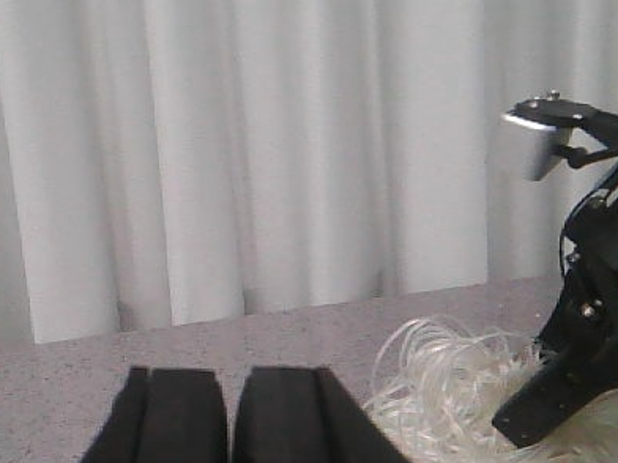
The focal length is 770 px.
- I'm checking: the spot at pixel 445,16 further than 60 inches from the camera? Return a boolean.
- false
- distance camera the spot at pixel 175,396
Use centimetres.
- 10.3 centimetres from the camera.
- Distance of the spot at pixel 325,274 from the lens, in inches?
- Roughly 29.9 inches.
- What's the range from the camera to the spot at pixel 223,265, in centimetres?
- Roughly 74.2 centimetres.
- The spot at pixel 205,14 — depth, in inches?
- Somewhere near 26.9 inches.
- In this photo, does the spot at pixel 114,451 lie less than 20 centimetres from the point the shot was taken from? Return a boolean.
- true
